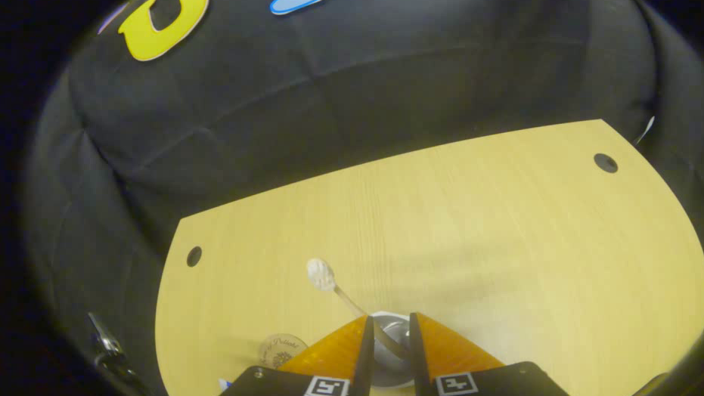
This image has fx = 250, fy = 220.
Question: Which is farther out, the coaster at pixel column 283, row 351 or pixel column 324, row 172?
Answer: The more distant is pixel column 324, row 172.

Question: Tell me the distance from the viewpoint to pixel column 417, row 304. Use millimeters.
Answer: That's 246 millimeters.

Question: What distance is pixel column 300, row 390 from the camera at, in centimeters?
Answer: The camera is 5.8 centimeters from pixel column 300, row 390.

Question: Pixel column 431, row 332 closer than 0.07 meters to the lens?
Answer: no

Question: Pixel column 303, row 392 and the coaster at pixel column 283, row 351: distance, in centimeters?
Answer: Looks like 24.8 centimeters.

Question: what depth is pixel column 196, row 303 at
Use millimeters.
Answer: Around 351 millimeters.

